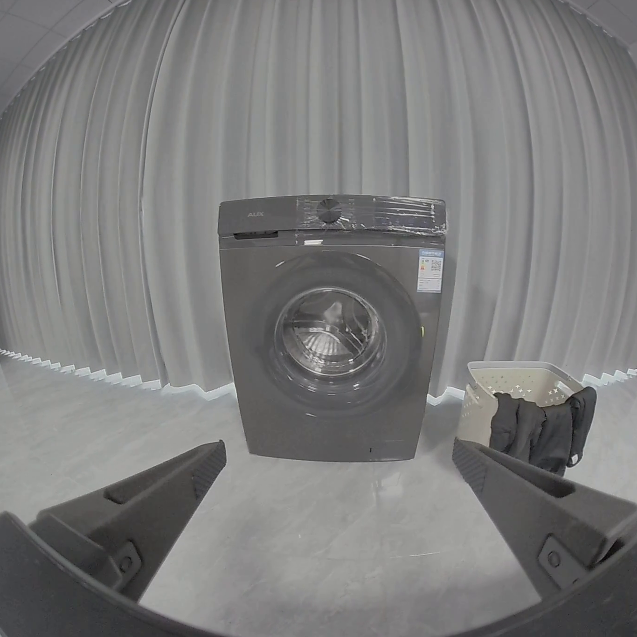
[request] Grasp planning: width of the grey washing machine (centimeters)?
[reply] 58.9 centimeters
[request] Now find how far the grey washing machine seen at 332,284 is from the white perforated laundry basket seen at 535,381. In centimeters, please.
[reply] 84.1 centimeters
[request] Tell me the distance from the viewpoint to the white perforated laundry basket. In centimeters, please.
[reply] 74.4 centimeters
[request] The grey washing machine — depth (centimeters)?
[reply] 61.9 centimeters
